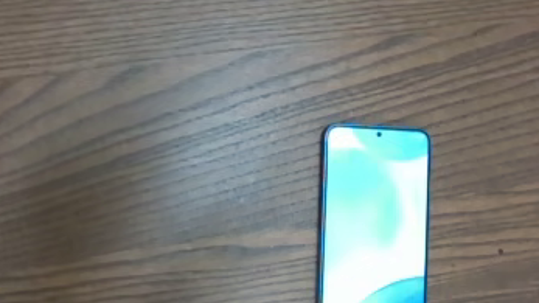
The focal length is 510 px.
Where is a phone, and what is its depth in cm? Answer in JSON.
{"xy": [375, 156], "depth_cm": 34.0}
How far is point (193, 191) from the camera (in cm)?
33.1
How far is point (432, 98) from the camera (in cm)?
35.7
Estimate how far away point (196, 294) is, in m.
0.329
